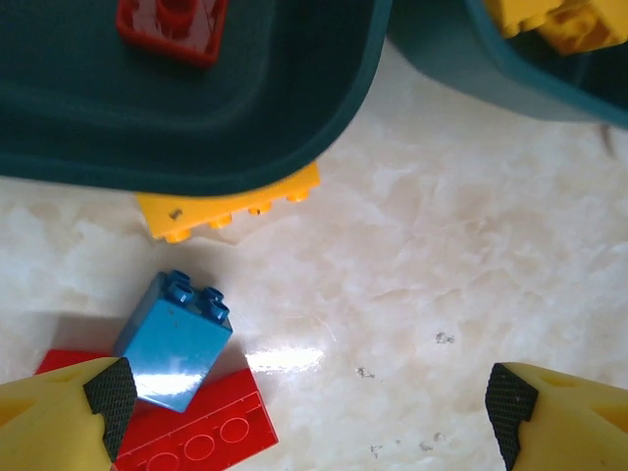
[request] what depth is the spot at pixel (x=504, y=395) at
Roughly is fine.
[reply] 9cm.
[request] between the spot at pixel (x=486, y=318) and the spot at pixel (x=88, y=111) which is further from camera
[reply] The spot at pixel (x=486, y=318).
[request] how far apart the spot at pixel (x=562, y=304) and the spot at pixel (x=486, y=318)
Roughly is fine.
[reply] 7cm.
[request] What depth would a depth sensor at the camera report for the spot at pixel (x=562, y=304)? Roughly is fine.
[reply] 26cm.
